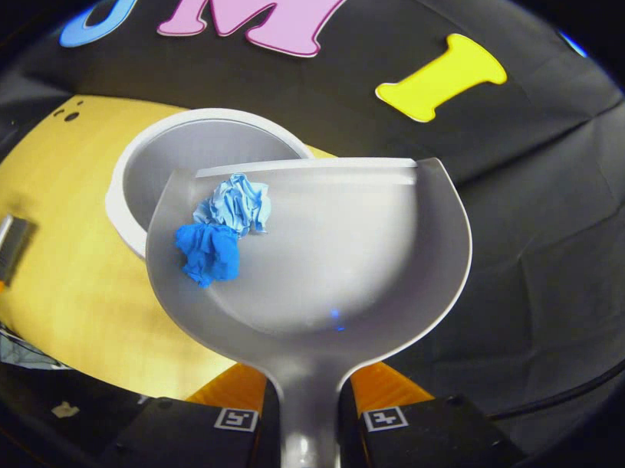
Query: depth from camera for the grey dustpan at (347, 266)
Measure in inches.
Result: From the lens, the grey dustpan at (347, 266) is about 6.2 inches away.
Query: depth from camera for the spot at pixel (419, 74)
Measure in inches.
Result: From the lens, the spot at pixel (419, 74) is about 12.5 inches away.
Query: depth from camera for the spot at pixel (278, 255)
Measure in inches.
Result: From the lens, the spot at pixel (278, 255) is about 6.4 inches away.
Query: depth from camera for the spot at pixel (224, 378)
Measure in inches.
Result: From the lens, the spot at pixel (224, 378) is about 3.6 inches away.
